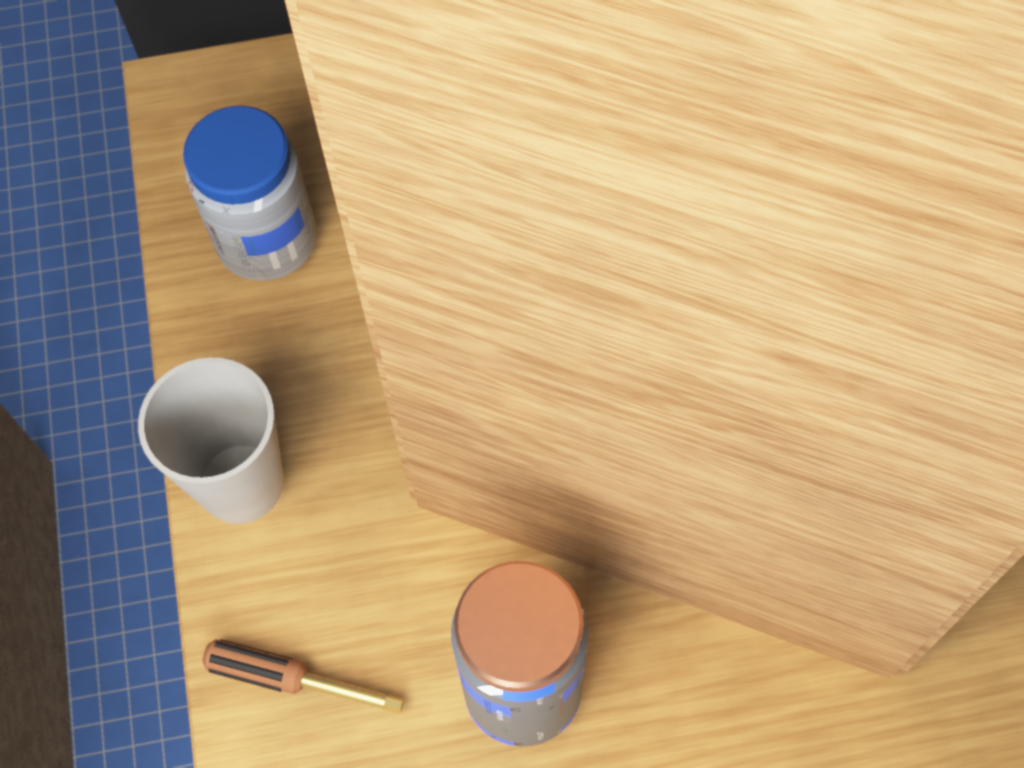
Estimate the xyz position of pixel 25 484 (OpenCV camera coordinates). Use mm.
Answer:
(-494, 102, 1517)

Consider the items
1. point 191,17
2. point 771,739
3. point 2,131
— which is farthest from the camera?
point 2,131

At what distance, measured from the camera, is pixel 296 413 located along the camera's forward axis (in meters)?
0.915

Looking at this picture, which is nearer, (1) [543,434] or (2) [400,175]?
(2) [400,175]

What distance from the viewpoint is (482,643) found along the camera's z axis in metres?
0.705

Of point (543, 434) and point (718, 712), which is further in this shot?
point (718, 712)

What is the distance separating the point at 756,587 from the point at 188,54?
53.7 cm

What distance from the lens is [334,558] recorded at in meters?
0.877

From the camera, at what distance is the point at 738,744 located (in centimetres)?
83.0

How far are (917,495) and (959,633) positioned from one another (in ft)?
0.917

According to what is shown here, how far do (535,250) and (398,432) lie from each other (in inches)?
10.66

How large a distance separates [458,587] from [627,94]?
1.592 feet

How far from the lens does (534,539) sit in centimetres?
86.0

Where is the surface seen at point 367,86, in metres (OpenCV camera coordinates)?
(-0.047, -0.096, 0.483)

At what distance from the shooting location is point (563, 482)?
0.753 metres

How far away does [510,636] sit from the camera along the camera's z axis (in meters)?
0.706

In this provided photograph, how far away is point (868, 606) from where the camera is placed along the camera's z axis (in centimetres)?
74.8
